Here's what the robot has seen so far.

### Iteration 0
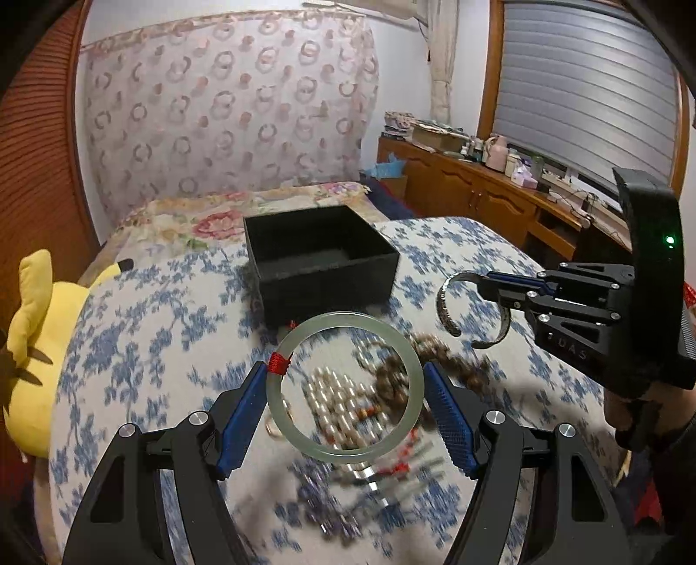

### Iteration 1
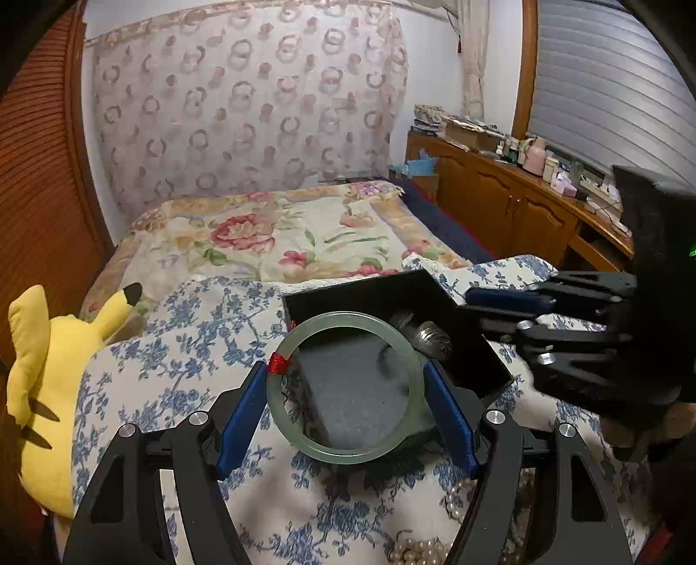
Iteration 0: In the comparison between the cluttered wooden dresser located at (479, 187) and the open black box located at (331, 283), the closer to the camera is the open black box.
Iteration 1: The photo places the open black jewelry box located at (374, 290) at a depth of 9 inches.
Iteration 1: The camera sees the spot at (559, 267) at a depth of 41 inches.
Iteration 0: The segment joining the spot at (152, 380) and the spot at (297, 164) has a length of 83 inches.
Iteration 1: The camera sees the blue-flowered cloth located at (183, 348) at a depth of 9 inches.
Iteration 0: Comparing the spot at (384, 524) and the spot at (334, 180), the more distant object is the spot at (334, 180).
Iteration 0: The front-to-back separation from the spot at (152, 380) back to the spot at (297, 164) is 69 inches.
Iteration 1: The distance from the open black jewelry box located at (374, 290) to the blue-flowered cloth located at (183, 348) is 7 inches.
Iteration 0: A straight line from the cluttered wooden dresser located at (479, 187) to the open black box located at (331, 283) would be 59 inches long.
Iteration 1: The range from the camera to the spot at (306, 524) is 5 inches.
